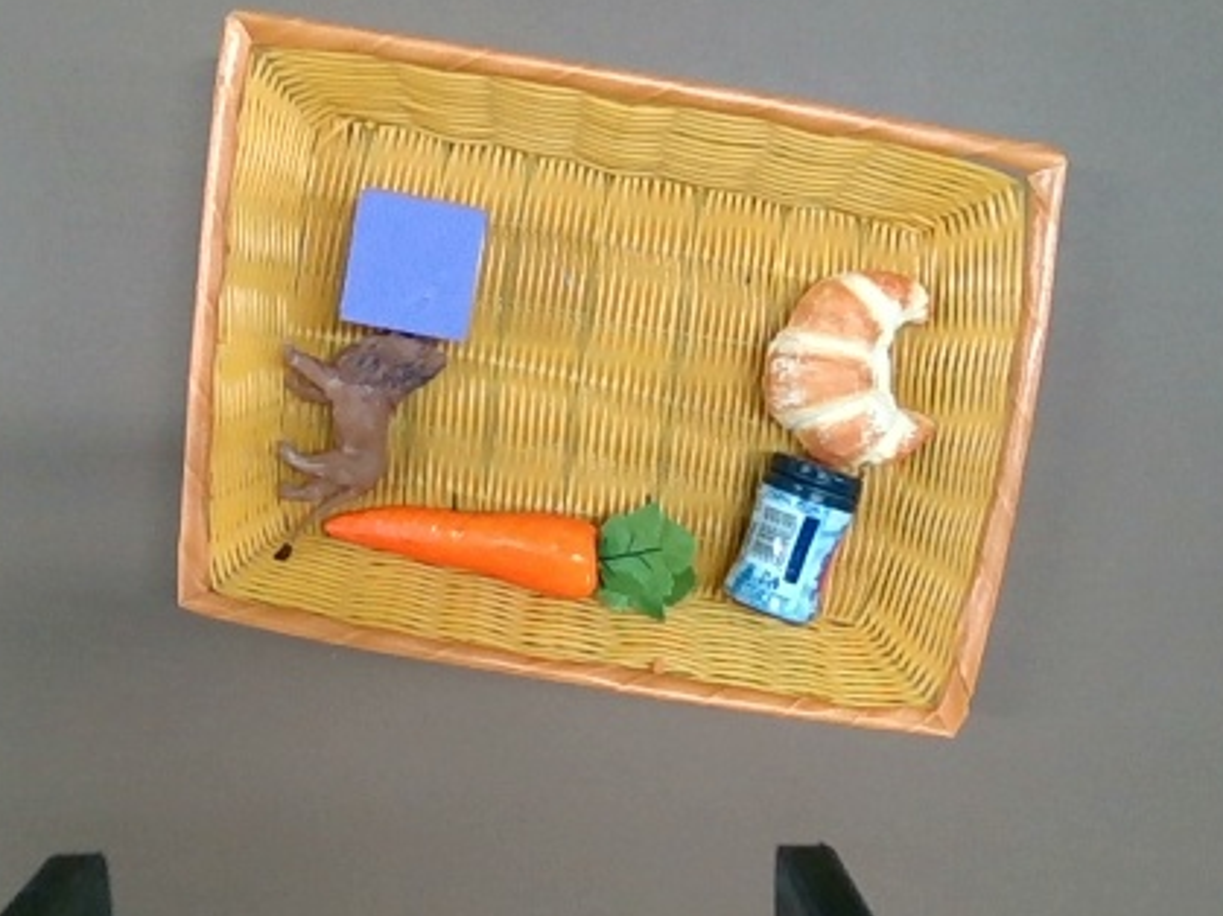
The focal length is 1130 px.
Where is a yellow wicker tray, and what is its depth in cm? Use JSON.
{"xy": [669, 214], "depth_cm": 57.9}
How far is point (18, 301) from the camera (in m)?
0.591
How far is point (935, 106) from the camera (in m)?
0.576
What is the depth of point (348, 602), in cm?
56.6
